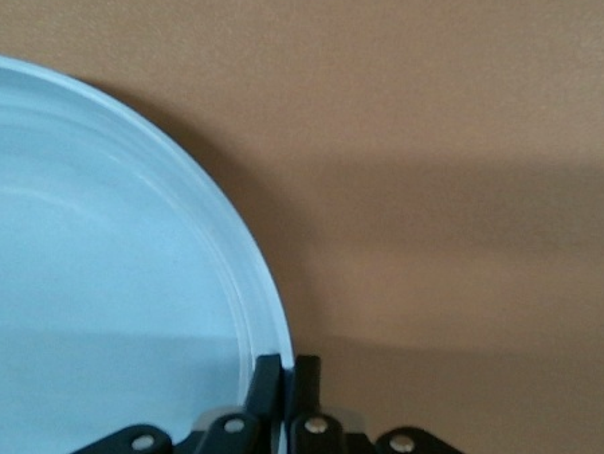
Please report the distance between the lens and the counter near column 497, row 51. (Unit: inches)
6.1 in.
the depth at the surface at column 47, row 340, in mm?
Close to 171 mm.
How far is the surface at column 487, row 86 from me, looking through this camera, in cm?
Roughly 15.7 cm from the viewpoint.
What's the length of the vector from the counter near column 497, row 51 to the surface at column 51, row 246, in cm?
Somewhere around 15.0 cm.
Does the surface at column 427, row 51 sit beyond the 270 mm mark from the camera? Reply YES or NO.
NO.
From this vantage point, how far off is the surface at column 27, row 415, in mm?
Approximately 176 mm.
